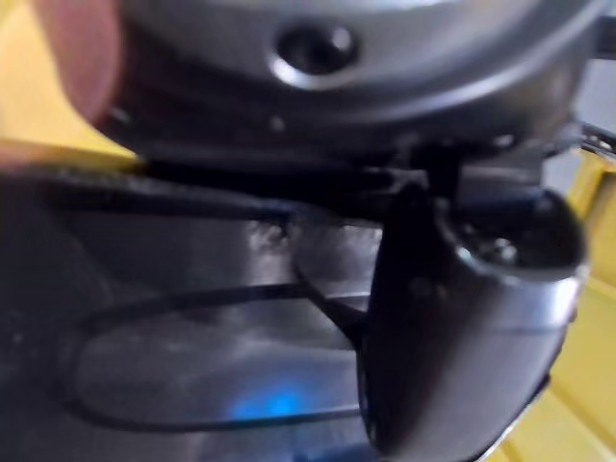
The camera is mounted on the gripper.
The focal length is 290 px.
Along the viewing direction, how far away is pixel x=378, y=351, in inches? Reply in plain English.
The camera is separated from pixel x=378, y=351 by 2.8 in.

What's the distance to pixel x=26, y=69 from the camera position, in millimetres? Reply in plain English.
The range from the camera to pixel x=26, y=69 is 77 mm.

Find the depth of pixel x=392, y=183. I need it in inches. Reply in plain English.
Along the camera's viewing axis, pixel x=392, y=183 is 2.8 in out.

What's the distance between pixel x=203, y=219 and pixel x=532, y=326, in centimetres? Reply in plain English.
Pixel x=203, y=219 and pixel x=532, y=326 are 7.2 cm apart.

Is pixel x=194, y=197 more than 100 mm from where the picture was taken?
No

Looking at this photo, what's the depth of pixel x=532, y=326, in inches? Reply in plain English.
The estimated depth of pixel x=532, y=326 from the camera is 1.9 in.

